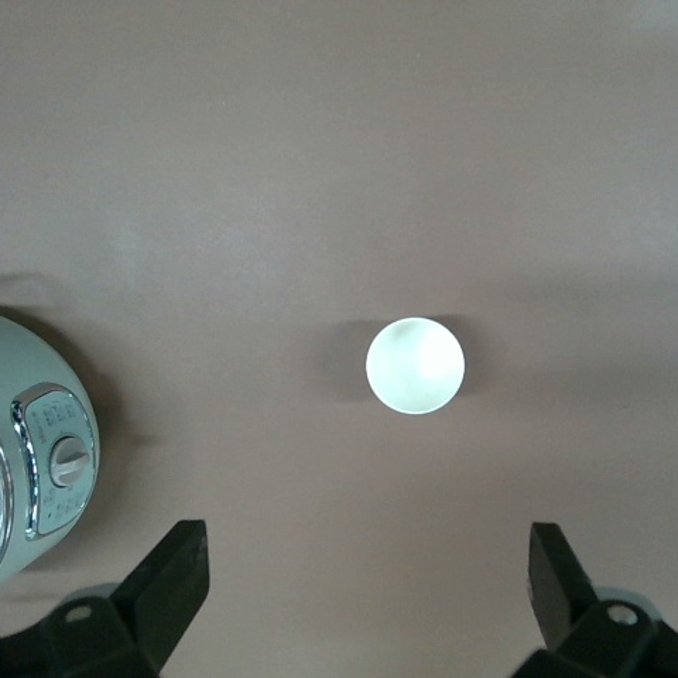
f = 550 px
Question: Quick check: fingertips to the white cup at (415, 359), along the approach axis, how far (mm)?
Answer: 279

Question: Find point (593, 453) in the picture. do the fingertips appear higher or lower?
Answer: lower

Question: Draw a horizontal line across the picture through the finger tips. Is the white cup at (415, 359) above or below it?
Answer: above

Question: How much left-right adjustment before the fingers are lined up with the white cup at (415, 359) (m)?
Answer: 0.020 right

